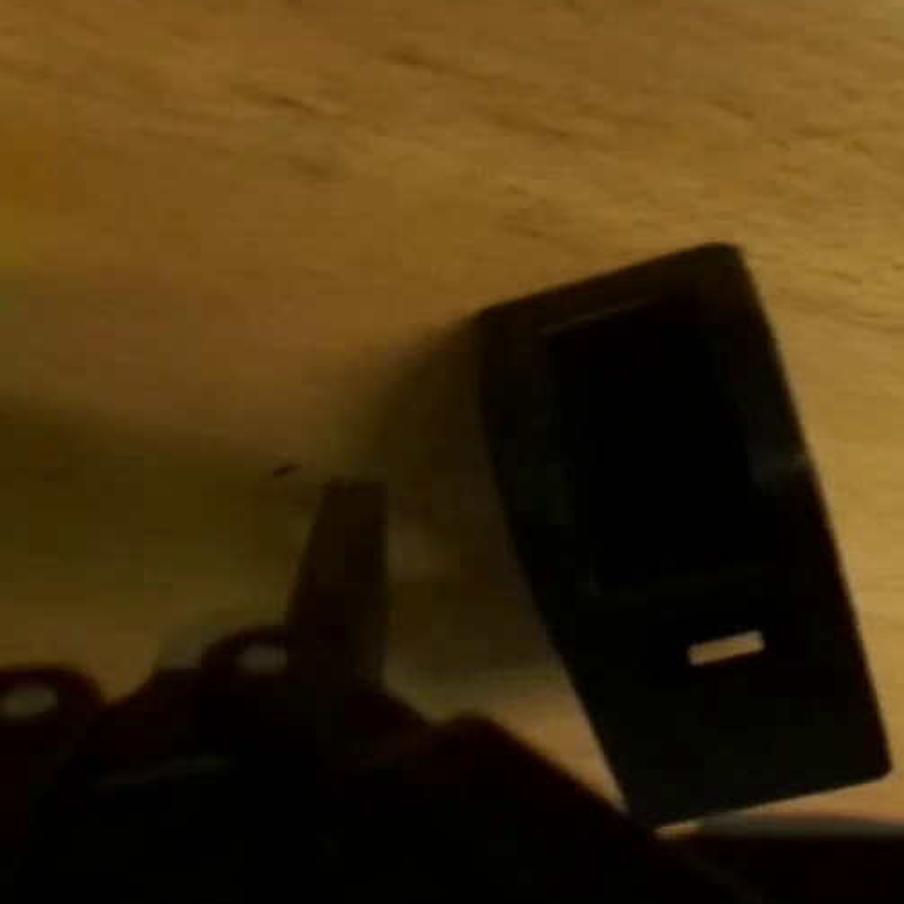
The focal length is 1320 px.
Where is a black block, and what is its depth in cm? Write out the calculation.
Pixel: (685, 599)
Edges: (528, 588), (823, 502)
Span in pixels = √((823 − 528)² + (588 − 502)²) = 307 px
True span ≈ 4.5 cm
Depth = focal length × true span ÷ span in pixels = 1320 × 4.5 ÷ 307 = 19.3 cm
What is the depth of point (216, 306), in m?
0.213
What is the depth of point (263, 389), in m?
0.222
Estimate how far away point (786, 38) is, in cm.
19.0
